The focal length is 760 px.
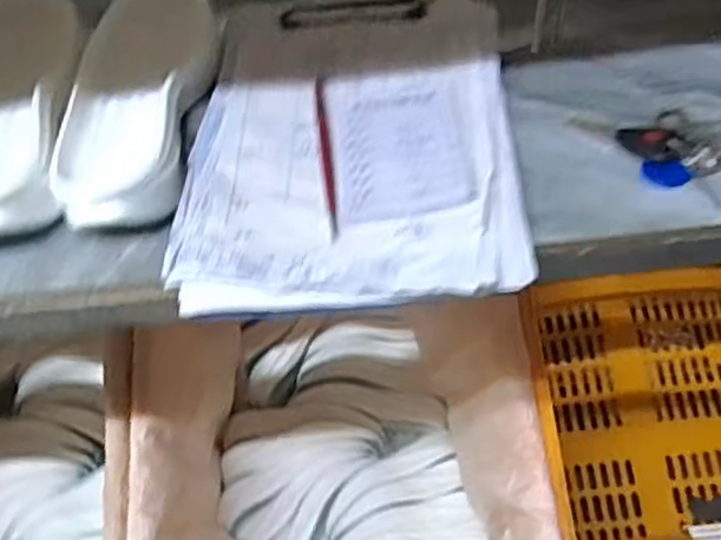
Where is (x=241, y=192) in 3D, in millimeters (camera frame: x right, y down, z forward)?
(-79, -50, 511)

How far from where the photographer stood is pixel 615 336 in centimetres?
128.4

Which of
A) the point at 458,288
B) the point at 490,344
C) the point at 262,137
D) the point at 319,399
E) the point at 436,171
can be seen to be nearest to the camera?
the point at 458,288

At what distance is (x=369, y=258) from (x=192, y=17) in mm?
285

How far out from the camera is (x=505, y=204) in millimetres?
475

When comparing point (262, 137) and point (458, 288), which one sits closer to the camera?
point (458, 288)

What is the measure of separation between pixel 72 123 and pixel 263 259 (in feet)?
0.594

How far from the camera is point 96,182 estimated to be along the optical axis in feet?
1.634

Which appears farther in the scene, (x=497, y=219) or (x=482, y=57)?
(x=482, y=57)

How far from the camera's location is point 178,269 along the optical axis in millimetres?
465

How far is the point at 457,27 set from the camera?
23.72 inches

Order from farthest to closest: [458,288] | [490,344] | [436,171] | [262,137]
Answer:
1. [490,344]
2. [262,137]
3. [436,171]
4. [458,288]

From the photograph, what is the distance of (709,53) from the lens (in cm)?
58.6

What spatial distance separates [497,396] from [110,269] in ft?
1.736

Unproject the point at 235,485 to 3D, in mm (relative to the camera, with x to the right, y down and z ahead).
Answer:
(-192, 331, 1154)

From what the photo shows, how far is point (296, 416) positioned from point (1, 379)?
49.5 cm

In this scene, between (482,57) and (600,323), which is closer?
(482,57)

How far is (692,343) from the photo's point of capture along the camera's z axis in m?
1.288

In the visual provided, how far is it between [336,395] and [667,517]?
1.784ft

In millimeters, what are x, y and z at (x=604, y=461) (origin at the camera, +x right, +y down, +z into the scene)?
(392, 309, 1209)

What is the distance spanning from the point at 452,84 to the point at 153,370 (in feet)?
1.740

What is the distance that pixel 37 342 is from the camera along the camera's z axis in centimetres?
127.9

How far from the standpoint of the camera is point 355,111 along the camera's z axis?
556 millimetres
